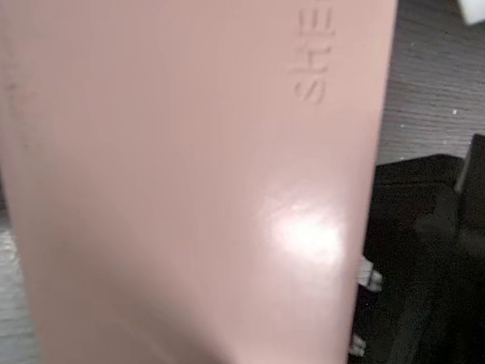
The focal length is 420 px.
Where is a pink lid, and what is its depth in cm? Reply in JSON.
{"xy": [174, 79], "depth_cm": 6.8}
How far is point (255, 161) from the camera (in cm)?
7.3
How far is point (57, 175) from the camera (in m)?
0.073
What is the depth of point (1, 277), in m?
0.128
